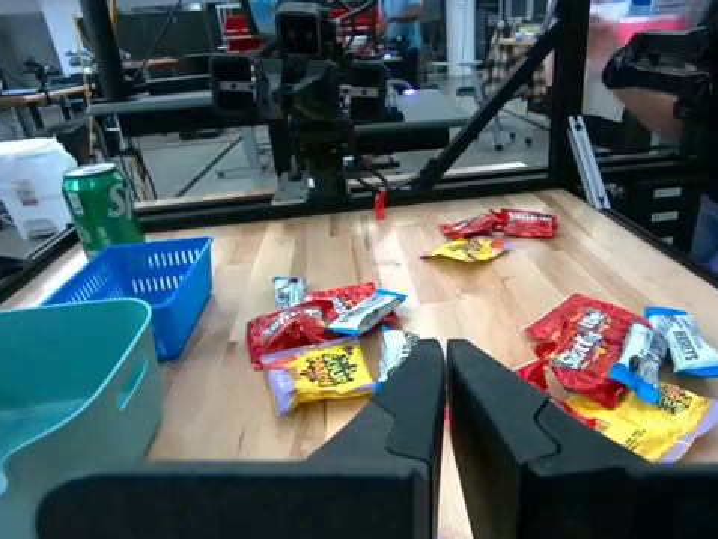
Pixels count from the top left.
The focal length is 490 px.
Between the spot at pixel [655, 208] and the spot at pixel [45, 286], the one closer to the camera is the spot at pixel [45, 286].
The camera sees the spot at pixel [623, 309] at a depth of 397 millimetres.
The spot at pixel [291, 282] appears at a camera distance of 497 millimetres.
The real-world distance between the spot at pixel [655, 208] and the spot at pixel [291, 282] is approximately 602 millimetres.
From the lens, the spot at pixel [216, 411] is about 356 millimetres away.
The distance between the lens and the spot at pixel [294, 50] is 537 millimetres.
